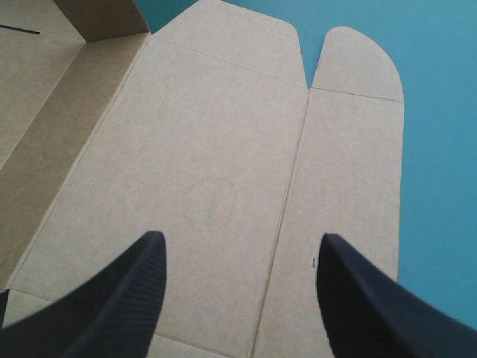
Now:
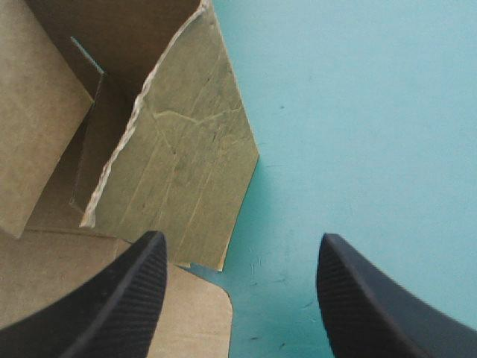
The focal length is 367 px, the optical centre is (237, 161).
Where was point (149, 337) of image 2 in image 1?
on the gripper
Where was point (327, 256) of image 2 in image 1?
on the gripper
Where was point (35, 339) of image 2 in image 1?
on the gripper
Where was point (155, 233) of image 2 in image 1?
on the gripper
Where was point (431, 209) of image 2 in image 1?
hidden
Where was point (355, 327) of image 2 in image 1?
on the gripper
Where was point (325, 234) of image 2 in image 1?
on the gripper
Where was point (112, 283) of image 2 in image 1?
on the gripper
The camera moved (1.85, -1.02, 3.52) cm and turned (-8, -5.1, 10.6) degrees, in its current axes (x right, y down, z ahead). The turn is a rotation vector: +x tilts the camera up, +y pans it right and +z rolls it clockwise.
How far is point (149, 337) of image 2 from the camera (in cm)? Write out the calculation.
In image 1: it moves with the camera, so can't triangulate
Depth by eye ≈ 10.6 cm
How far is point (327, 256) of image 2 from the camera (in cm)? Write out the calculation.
In image 1: it moves with the camera, so can't triangulate
Depth by eye ≈ 11.0 cm
